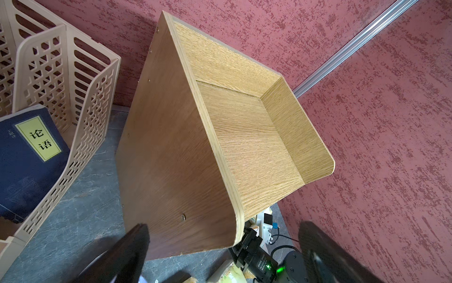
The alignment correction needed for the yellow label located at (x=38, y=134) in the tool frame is 327 mm left and 28 mm down.
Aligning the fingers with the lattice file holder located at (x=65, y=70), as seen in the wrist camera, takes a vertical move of 64 mm up.
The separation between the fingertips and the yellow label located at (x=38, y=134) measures 380 mm.
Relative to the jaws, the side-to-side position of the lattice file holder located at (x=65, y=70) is 301 mm left.
